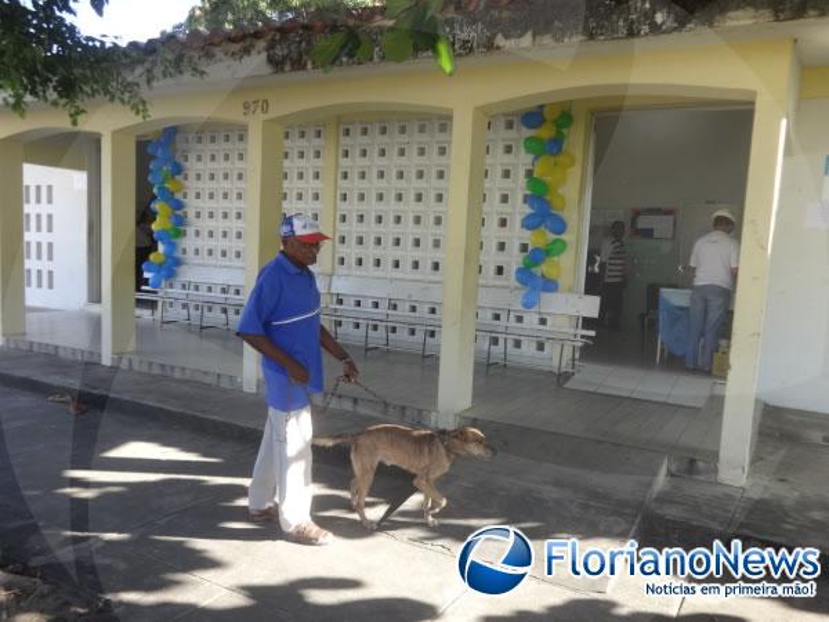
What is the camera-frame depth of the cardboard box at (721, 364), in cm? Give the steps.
Edges: (721, 351), (719, 378)
Real span parallel to the image plane ≈ 25.8 cm
Apparent span = √((721 − 719)² + (378 − 351)²) = 27 px
Focal length ≈ 660 px
Depth = focal length × real span / apparent span = 660 × 25.8 / 27 = 630.7 cm
